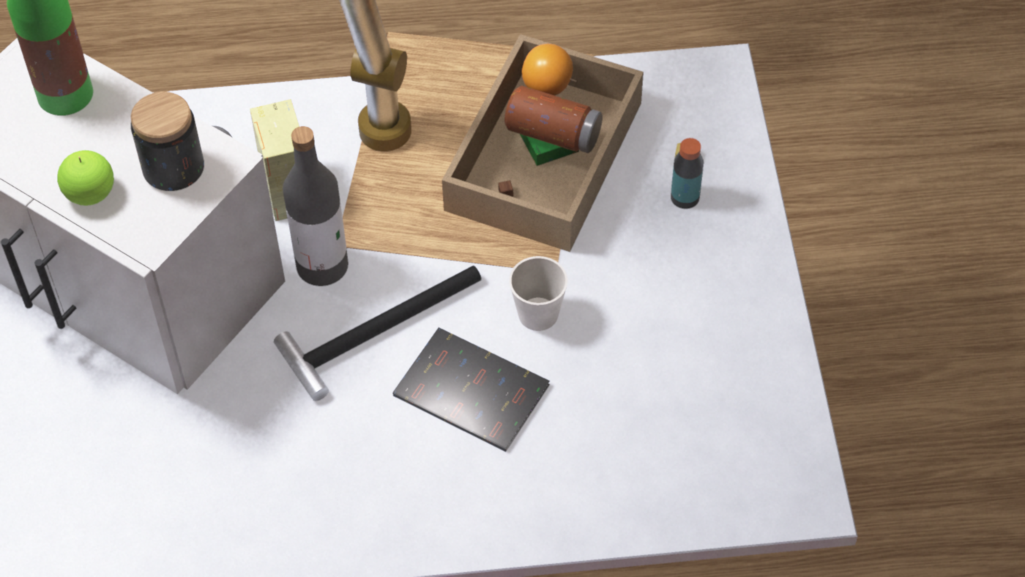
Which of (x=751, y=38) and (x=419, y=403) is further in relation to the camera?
(x=751, y=38)

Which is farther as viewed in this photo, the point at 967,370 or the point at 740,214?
the point at 967,370

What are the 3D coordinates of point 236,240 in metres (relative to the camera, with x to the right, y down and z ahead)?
(-0.371, -0.065, 2.671)

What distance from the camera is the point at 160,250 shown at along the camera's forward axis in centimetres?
253.8

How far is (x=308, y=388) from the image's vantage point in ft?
8.974

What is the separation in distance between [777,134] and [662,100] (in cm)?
96.7

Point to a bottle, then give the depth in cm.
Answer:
[687, 174], 285.9 cm

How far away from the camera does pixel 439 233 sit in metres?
2.904

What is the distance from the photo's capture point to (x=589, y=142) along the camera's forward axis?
9.540ft

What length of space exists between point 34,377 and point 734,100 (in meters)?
1.122

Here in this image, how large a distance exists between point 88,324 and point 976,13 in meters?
2.169

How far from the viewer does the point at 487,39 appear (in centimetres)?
410.9

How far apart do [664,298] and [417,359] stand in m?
0.366

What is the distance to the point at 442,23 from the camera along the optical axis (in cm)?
413.5

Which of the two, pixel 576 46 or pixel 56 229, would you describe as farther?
pixel 576 46

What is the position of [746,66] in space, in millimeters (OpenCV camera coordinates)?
(363, -345, 3081)

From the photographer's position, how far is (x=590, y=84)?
3.034 m

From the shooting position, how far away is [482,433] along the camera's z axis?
8.875 ft
